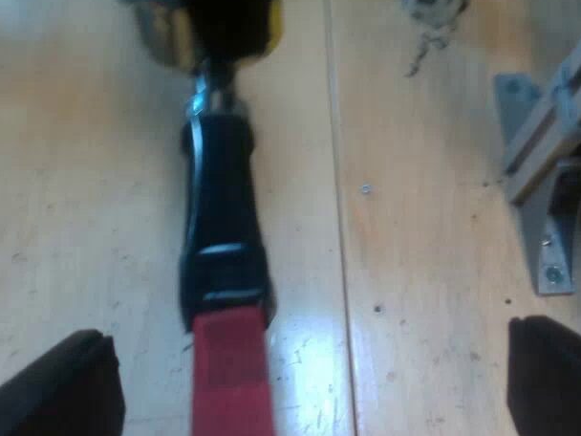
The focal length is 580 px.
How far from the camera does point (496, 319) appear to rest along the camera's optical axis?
30.6 centimetres

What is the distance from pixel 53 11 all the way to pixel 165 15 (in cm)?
23.4

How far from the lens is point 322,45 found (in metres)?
0.376

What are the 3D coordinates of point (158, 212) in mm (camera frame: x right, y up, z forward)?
(-76, 3, 335)

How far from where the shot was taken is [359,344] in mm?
302

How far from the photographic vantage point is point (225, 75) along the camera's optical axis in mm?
208

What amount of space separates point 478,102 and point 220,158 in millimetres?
226

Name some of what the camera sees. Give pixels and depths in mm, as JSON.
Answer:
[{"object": "handle", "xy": [220, 207], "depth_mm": 174}, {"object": "holder", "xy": [225, 130], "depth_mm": 190}, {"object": "grey metal bracket", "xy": [545, 187], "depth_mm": 303}]

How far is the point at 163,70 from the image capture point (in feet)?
1.225

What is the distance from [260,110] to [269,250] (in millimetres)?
92

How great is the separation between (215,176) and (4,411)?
4.14 inches

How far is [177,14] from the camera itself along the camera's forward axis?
19.9 cm

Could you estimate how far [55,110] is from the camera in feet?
1.195

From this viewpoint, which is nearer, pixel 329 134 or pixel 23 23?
pixel 329 134

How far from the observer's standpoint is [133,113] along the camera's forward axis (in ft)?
1.187

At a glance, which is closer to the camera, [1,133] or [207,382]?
[207,382]

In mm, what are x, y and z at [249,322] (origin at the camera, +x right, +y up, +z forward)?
(-11, -28, 154)

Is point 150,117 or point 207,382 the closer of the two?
point 207,382
